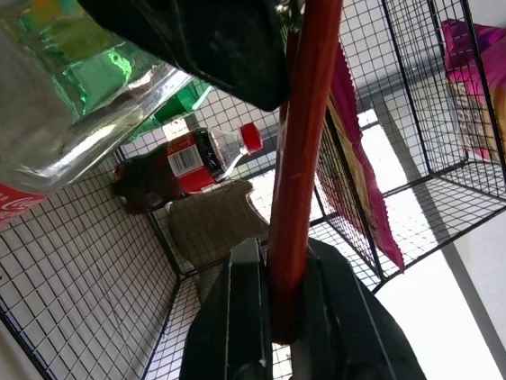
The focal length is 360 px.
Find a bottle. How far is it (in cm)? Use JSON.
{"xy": [193, 162], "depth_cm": 33.8}
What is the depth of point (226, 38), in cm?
6.0
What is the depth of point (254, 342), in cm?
6.1
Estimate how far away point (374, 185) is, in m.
0.23
